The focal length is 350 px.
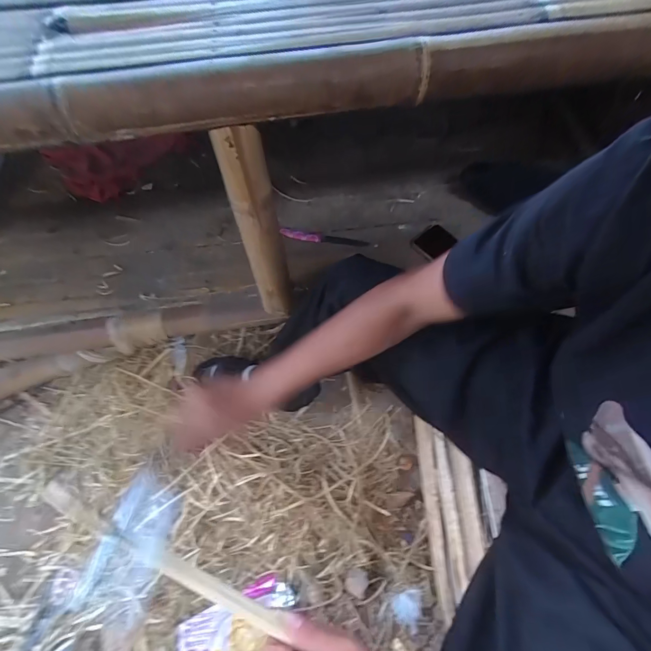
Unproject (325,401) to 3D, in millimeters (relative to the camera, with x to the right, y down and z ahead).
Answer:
(-1, 186, 863)

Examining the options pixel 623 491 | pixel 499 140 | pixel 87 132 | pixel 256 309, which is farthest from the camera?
pixel 499 140

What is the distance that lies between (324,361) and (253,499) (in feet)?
1.41

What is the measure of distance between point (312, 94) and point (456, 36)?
0.526 ft

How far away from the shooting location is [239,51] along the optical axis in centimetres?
36.2

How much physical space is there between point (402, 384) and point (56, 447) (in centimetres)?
81.9

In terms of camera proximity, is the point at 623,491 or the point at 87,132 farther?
the point at 87,132

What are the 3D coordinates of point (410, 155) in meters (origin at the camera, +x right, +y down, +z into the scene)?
(0.221, -0.445, 0.924)

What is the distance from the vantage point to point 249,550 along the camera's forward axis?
71.0 cm

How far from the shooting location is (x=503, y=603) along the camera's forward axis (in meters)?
0.35

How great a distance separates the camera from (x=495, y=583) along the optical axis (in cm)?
36.9

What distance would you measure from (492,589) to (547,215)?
0.37 metres

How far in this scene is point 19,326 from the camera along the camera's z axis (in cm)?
67.5

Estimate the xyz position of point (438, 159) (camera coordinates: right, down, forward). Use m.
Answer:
(0.265, -0.389, 0.828)

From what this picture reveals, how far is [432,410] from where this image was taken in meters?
0.50

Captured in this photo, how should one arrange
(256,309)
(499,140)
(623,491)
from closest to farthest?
(623,491), (256,309), (499,140)

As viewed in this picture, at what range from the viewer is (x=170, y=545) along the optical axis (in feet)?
2.34

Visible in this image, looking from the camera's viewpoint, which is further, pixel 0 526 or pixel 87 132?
pixel 0 526

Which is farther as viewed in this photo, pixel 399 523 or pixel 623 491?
pixel 399 523

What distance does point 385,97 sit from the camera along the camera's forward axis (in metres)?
0.37

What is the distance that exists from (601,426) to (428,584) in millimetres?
582

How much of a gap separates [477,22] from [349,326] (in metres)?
0.35

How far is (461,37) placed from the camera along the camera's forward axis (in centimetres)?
36.1
